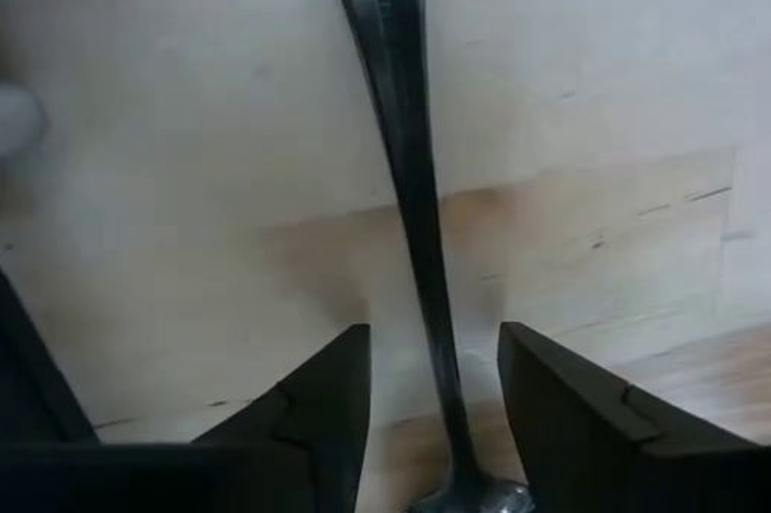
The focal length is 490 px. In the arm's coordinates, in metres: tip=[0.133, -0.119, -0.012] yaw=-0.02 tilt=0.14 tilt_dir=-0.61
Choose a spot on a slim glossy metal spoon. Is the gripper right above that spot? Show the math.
Slim glossy metal spoon: at (417, 271)
Where the gripper would land: (440, 337)
Offset right in the image ≈ -0.005 m
Offset up in the image ≈ 0.017 m
Image right, in the arm's axes = (cos(yaw), sin(yaw)) = (cos(-0.02), sin(-0.02)) = (1.000, -0.020)
Image up, in the arm's axes = (-sin(yaw), cos(yaw)) = (0.020, 1.000)
Move = offset right · image right + offset up · image up = -0.005 · (1.000, -0.020) + 0.017 · (0.020, 1.000) = (-0.005, 0.017) m
New position = tip + move = (0.133, -0.119) + (-0.005, 0.017) = (0.128, -0.102) m
Length of the move = √((-0.005)² + 0.017²) = 0.018 m
Lined up (within 0.02 m)? 0.018 < 0.02, so yes
